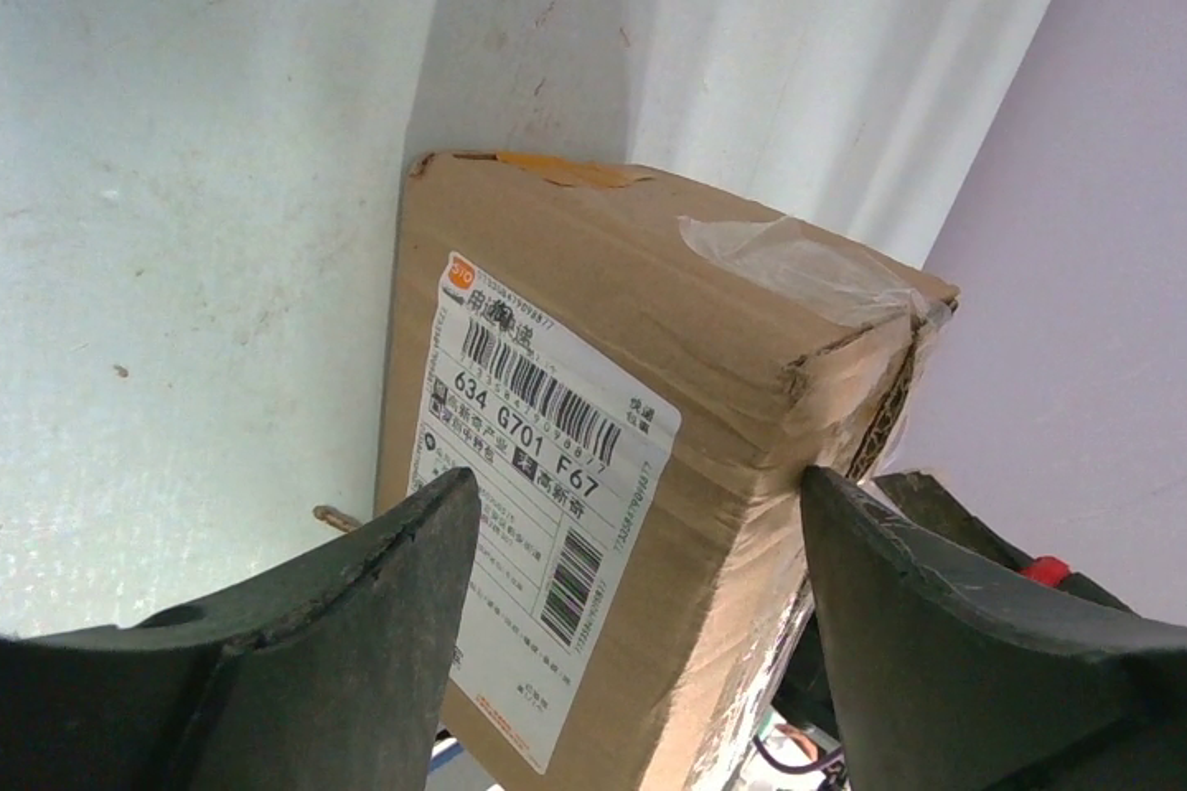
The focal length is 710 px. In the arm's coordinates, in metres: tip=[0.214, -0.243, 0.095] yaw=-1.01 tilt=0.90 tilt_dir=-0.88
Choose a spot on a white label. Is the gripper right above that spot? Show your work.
White label: at (539, 419)
Where the gripper would land: (624, 472)
Offset right in the image ~ -0.002 m
Offset up in the image ~ 0.001 m
Image right, in the arm's axes = (cos(yaw), sin(yaw)) = (cos(-1.01), sin(-1.01)) = (0.532, -0.847)
Image up, in the arm's axes = (-sin(yaw), cos(yaw)) = (0.847, 0.532)
Move = offset right * image right + offset up * image up = -0.002 * (0.532, -0.847) + 0.001 * (0.847, 0.532) = (0.000, 0.002) m
Goal = tip + move = (0.214, -0.243) + (0.000, 0.002) = (0.214, -0.241) m
Distance to move = sqrt(0.000**2 + 0.002**2) = 0.002 m
Lined up (within 0.02 m)? 0.002 < 0.02, so yes
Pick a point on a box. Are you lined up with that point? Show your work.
Box: at (656, 345)
Where the gripper would land: (624, 472)
Offset right in the image ~ 0.010 m
Offset up in the image ~ 0.029 m
Image right, in the arm's axes = (cos(yaw), sin(yaw)) = (cos(-1.01), sin(-1.01)) = (0.532, -0.847)
Image up, in the arm's axes = (-sin(yaw), cos(yaw)) = (0.847, 0.532)
Move = offset right * image right + offset up * image up = 0.010 * (0.532, -0.847) + 0.029 * (0.847, 0.532) = (0.030, 0.007) m
Goal = tip + move = (0.214, -0.243) + (0.030, 0.007) = (0.244, -0.236) m
Distance to move = sqrt(0.030**2 + 0.007**2) = 0.031 m
Lined up (within 0.02 m)? 0.031 >= 0.02, so no
